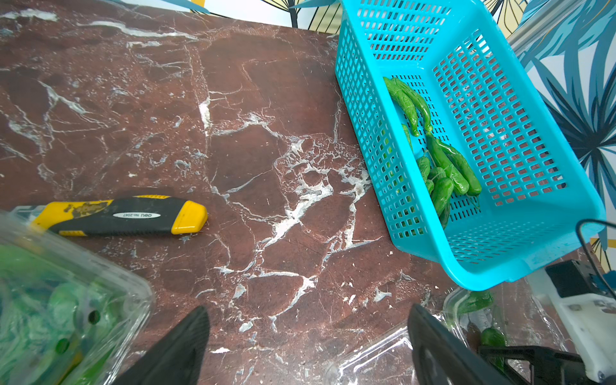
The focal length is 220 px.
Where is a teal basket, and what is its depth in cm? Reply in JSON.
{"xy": [437, 44], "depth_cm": 37.5}
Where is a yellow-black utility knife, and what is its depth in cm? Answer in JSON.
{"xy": [142, 214], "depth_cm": 20.1}
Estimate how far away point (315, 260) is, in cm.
25.3
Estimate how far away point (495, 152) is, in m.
0.333
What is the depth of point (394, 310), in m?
0.260
